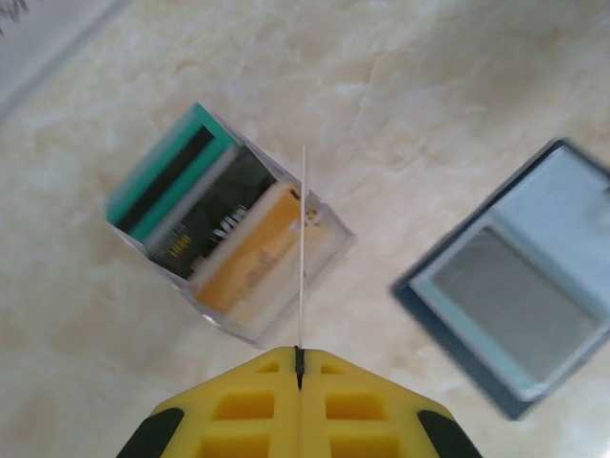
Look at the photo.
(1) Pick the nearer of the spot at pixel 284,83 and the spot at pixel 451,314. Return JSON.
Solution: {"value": "spot at pixel 451,314"}
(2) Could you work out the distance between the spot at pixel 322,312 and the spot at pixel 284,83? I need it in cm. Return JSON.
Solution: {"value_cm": 19.5}
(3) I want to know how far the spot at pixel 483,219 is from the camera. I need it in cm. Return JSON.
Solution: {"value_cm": 25.0}
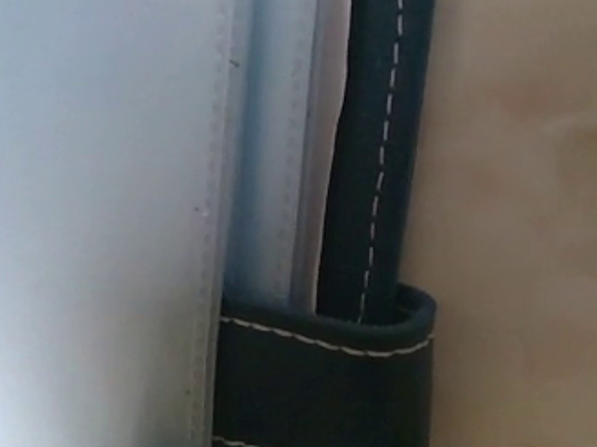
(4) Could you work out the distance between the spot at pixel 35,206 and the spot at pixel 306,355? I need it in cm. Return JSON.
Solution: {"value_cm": 4.0}
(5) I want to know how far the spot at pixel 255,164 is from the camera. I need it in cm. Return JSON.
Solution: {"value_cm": 8.3}
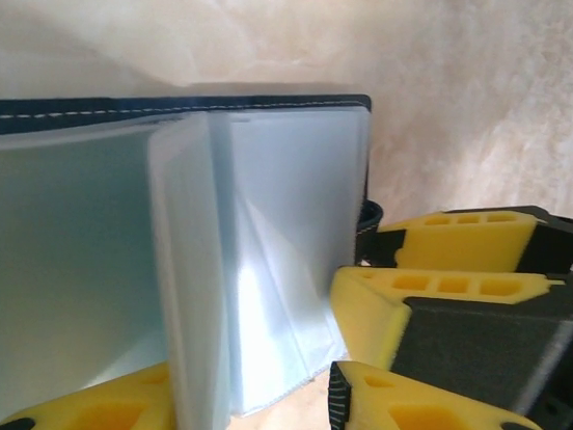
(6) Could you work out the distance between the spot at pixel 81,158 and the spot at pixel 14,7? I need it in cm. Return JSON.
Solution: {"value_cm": 3.1}
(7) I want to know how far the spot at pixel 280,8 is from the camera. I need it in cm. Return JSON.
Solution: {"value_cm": 12.6}
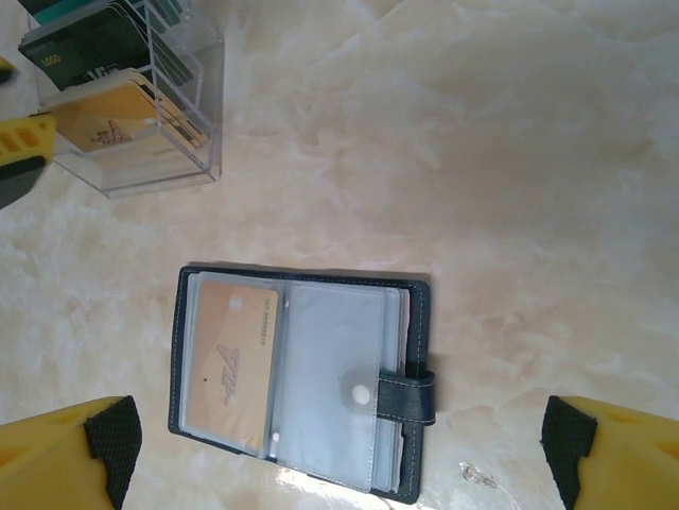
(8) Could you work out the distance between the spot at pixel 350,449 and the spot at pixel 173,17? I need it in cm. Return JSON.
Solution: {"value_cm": 25.4}
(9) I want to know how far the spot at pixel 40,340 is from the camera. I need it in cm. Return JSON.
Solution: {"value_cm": 32.7}
